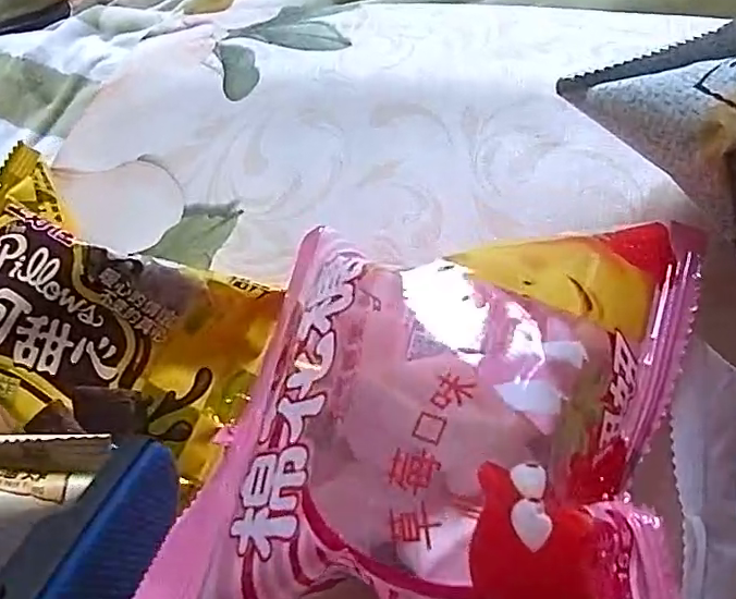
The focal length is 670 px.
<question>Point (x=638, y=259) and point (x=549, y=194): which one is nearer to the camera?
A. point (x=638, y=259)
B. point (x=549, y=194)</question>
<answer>A. point (x=638, y=259)</answer>
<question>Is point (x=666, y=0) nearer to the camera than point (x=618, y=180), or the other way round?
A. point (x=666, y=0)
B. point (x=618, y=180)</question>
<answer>B. point (x=618, y=180)</answer>
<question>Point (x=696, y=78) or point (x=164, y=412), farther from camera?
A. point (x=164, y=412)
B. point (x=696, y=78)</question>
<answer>A. point (x=164, y=412)</answer>
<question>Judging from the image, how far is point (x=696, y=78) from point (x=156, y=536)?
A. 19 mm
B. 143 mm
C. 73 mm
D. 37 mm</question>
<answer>B. 143 mm</answer>
